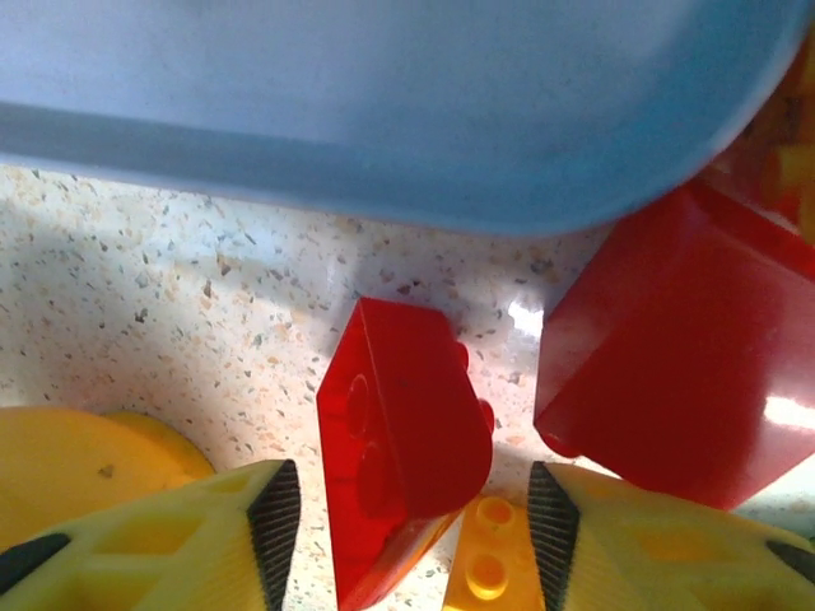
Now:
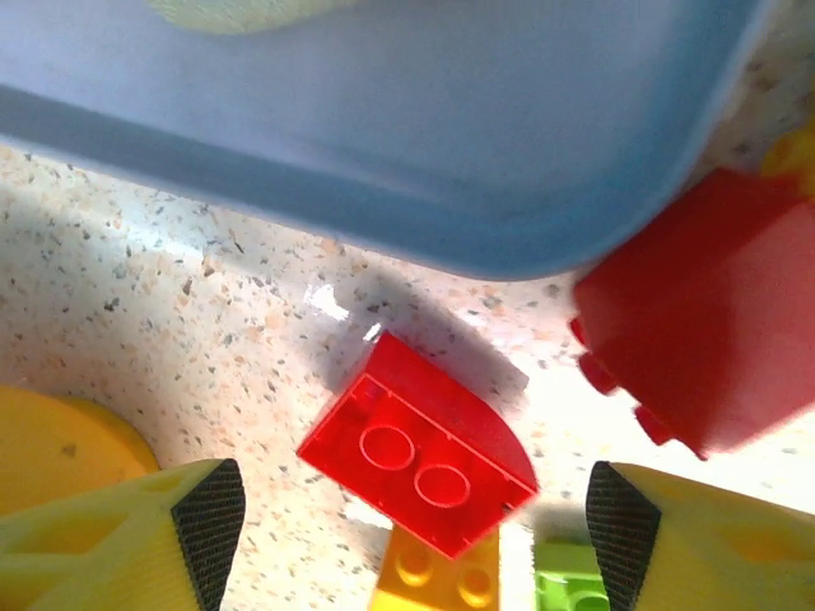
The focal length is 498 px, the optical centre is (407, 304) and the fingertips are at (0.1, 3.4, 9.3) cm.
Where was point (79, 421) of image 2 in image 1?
[126, 437]
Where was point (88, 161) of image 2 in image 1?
[87, 168]
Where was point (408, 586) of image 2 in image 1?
[479, 600]
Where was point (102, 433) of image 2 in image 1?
[149, 447]
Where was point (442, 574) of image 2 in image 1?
[519, 587]
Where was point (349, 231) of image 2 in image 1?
[351, 200]
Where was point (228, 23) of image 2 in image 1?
out of view
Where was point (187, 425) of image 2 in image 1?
[236, 432]
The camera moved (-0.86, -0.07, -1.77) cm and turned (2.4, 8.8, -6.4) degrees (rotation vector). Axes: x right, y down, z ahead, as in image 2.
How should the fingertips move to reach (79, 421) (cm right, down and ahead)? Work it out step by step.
In image 1: (126, 437)
Lens distortion: small
Without the rotation = (126, 437) rotated by (-2.4, -8.8, 6.4) degrees = (-6, 435)
Shift in x = -6 - 79 = -85 px
Pixels from centre = -6 - 407 = -413 px
Depth = (focal length · move right - pixels from centre · move ahead) / shift = (498 · (-0.86) - (-413) · (-1.77)) / (-85) = (-428.28 - 731.01) / (-85) = -1159.29 / (-85) = 13.6 cm
Right of the camera ≈ -9.1 cm
Down from the camera ≈ 3.3 cm
Offset = (right, down, depth) - fingertips = (-9.1, 3.3, 13.6) - (0.1, 3.4, 9.3) = (-9.2, -0.1, 4.3) cm
If I closed now, would that point be between the fingertips? no
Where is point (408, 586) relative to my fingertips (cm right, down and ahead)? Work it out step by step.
In image 1: (479, 600)
Lens distortion: small
Without the rotation = (479, 600) rotated by (-2.4, -8.8, 6.4) degrees = (368, 629)
Shift in y = 629 - 586 = 43 px
Pixels from centre = 629 - 304 = 325 px
Depth = (focal length · move down - pixels from centre · move ahead) / shift = (498 · (-0.07) - 325 · (-1.77)) / 43 = (-34.86 - (-575.25)) / 43 = 540.39 / 43 = 12.6 cm
Right of the camera = (x - centre x) · depth / focal length = (408 - 407) · 12.6 / 498 = 0.0 cm
Down from the camera = (y - centre y) · depth / focal length = (586 - 304) · 12.6 / 498 = 7.1 cm
Offset = (right, down, depth) - fingertips = (0.0, 7.1, 12.6) - (0.1, 3.4, 9.3) = (-0.1, 3.7, 3.3) cm
If I closed now, would that point be between the fingertips? no
